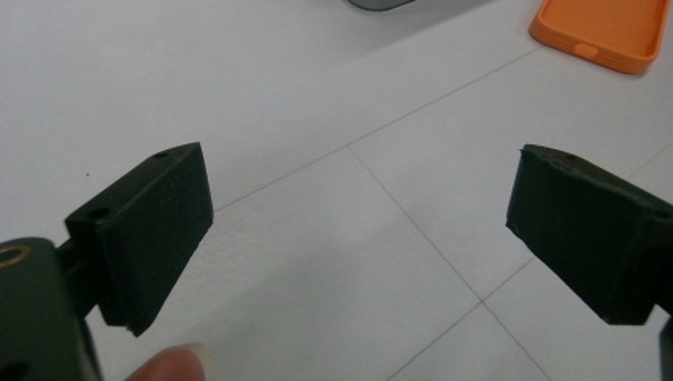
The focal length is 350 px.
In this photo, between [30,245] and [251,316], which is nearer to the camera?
[30,245]

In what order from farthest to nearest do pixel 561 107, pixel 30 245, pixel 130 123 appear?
1. pixel 561 107
2. pixel 130 123
3. pixel 30 245

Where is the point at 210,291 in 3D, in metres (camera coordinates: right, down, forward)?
(-0.047, 0.038, 0.129)

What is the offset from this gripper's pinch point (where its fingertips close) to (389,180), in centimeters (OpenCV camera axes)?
(2.0, 0.0, 5.4)

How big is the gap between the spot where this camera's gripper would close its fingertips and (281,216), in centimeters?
5.1

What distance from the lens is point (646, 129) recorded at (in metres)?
0.191

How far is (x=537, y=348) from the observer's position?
126mm

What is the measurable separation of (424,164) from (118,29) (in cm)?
20.1

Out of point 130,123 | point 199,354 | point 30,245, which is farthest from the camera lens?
point 130,123

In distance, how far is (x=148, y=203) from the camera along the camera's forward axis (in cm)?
6.9

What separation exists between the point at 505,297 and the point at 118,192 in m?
0.136

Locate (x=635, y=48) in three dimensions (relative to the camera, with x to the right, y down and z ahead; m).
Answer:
(0.199, -0.095, 0.228)

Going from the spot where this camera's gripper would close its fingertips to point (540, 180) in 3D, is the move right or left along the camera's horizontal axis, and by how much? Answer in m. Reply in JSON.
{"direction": "right", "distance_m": 0.044}

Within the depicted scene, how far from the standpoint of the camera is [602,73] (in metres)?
0.215

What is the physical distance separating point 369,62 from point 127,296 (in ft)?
0.592

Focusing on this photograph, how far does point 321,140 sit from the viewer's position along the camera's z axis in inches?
6.76

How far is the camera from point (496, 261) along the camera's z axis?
14.3 centimetres

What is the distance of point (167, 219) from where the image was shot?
76 millimetres

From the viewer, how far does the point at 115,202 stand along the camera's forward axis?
65 millimetres

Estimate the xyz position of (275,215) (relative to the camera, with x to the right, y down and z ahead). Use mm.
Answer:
(-26, 10, 148)

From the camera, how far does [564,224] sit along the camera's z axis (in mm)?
76

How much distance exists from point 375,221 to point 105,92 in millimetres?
156

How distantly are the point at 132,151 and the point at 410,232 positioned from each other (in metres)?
0.133

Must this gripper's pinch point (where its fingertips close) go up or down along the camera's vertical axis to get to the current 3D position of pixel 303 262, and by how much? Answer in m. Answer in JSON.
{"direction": "down", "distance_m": 0.033}

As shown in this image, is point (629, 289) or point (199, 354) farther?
point (199, 354)

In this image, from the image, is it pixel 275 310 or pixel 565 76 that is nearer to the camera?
pixel 275 310

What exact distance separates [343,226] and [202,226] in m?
0.068
